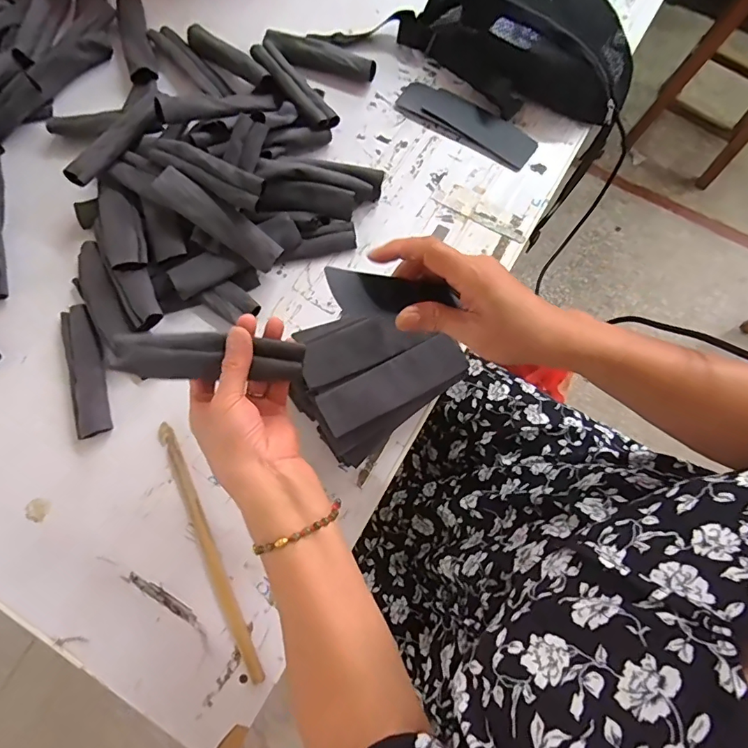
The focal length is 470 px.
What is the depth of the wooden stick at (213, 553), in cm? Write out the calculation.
Edges: (160, 425), (258, 683)
Actual span ~ 27.9 cm
Apparent span = sqrt((258 - 160)**2 + (683 - 425)**2) = 276 px
Depth = focal length * actual span / apparent span = 470 * 27.9 / 276 = 47.5 cm
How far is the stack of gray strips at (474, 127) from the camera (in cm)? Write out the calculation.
Edges: (402, 89), (531, 156)
Actual span ~ 18.5 cm
Apparent span = sqrt((531 - 402)**2 + (156 - 89)**2) = 145 px
Depth = focal length * actual span / apparent span = 470 * 18.5 / 145 = 60.0 cm
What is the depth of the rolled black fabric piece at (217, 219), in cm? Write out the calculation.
Edges: (156, 177), (276, 260)
Actual span ~ 16.0 cm
Apparent span = sqrt((276 - 156)**2 + (260 - 177)**2) = 146 px
Depth = focal length * actual span / apparent span = 470 * 16.0 / 146 = 51.5 cm
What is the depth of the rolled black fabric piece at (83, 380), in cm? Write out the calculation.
Edges: (75, 304), (95, 436)
Actual span ~ 14.5 cm
Apparent span = sqrt((95 - 75)**2 + (436 - 304)**2) = 134 px
Depth = focal length * actual span / apparent span = 470 * 14.5 / 134 = 50.9 cm
